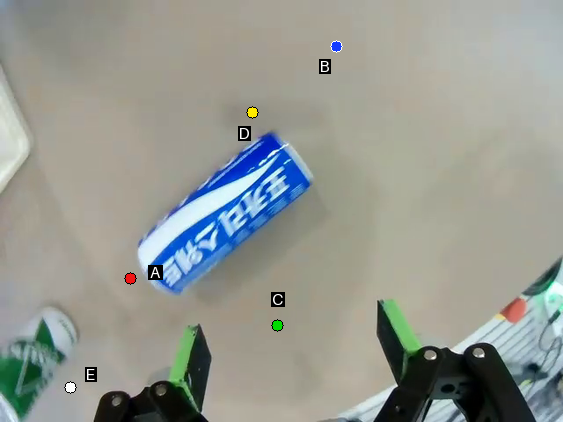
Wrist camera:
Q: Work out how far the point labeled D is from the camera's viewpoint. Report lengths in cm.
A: 24.3 cm
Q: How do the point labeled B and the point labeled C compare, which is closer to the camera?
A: the point labeled B
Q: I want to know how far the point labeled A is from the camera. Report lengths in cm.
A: 26.5 cm
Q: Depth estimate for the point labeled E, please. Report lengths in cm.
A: 28.8 cm
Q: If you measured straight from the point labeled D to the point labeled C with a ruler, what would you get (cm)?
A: 19.1 cm
